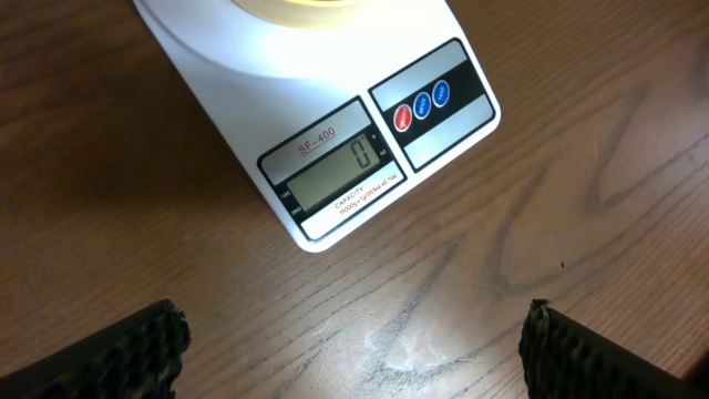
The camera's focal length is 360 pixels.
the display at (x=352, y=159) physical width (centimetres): 1.8
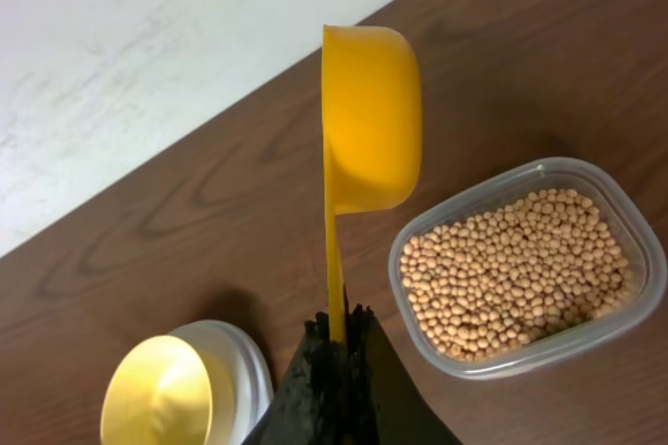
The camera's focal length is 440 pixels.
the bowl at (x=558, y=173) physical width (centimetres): 15.9
